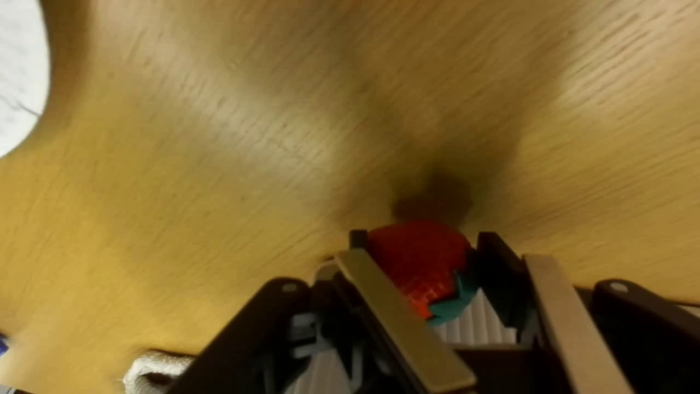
- Which is closer to where the photo was taken from, the point at x=244, y=33 or the point at x=381, y=339?
a. the point at x=244, y=33
b. the point at x=381, y=339
- b. the point at x=381, y=339
- Check whether the point at x=172, y=226 lies at a greater depth than the point at x=676, y=25.
a. Yes
b. No
- a. Yes
- What is the distance between the strawberry @ x=416, y=253 and the point at x=172, y=226, measured point to point?
a. 53.6 centimeters
b. 104.3 centimeters
c. 14.2 centimeters
d. 27.6 centimeters
- c. 14.2 centimeters
- How far is the point at x=381, y=339 located from the point at x=244, y=33?
a. 20.7 centimeters
b. 41.1 centimeters
c. 10.4 centimeters
d. 5.2 centimeters
- c. 10.4 centimeters
